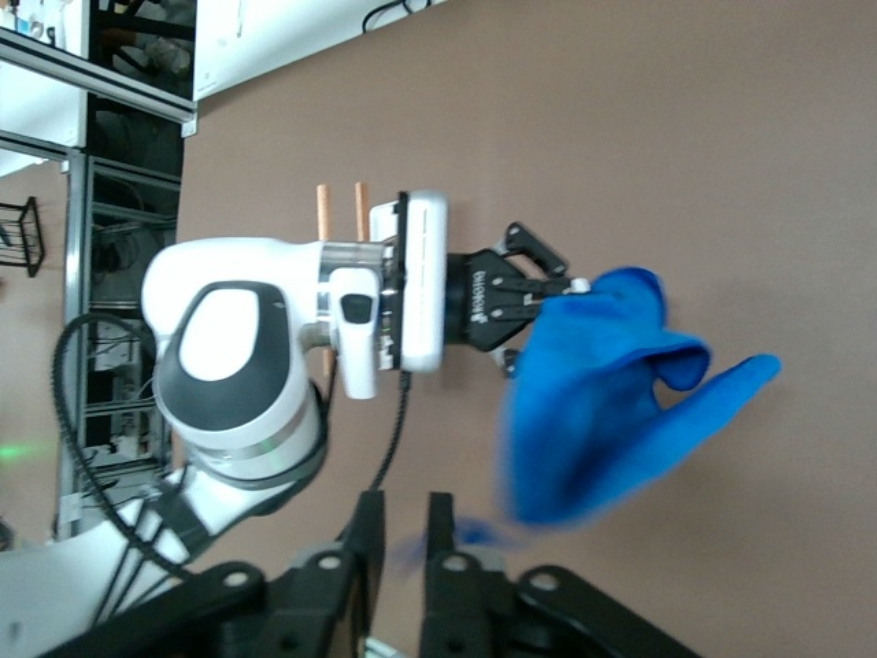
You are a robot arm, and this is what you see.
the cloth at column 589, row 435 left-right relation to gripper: Right
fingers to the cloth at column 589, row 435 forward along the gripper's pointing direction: 141 millimeters
